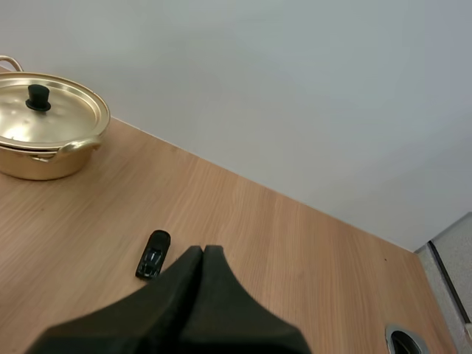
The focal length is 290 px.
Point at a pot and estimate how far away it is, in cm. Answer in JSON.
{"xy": [44, 158], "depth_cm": 34.3}
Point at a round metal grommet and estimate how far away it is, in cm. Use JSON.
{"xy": [402, 341], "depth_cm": 42.4}
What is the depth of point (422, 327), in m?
0.461
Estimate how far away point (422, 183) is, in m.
0.494
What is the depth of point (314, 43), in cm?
39.6
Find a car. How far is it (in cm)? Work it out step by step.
Pixel: (153, 254)
Edge pixels: (145, 279), (162, 231)
Span in pixels = √((162 - 145)² + (279 - 231)²) = 51 px
Real span ≈ 6.5 cm
Depth = focal length × real span / span in pixels = 290 × 6.5 / 51 = 37.0 cm
